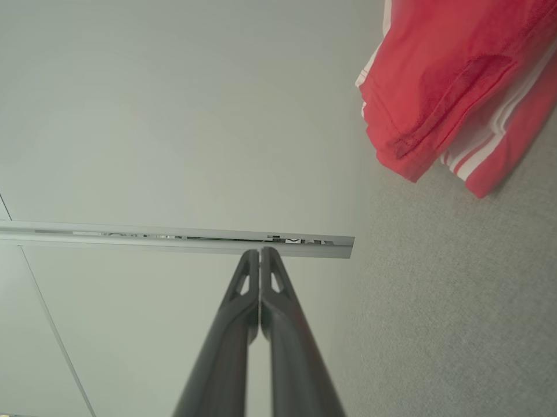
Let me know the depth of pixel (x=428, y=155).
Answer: 224 millimetres
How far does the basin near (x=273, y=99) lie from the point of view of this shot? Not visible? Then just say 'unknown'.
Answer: unknown
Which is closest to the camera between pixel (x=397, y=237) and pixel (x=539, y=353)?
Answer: pixel (x=539, y=353)
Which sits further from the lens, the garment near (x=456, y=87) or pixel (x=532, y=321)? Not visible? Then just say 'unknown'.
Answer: the garment near (x=456, y=87)
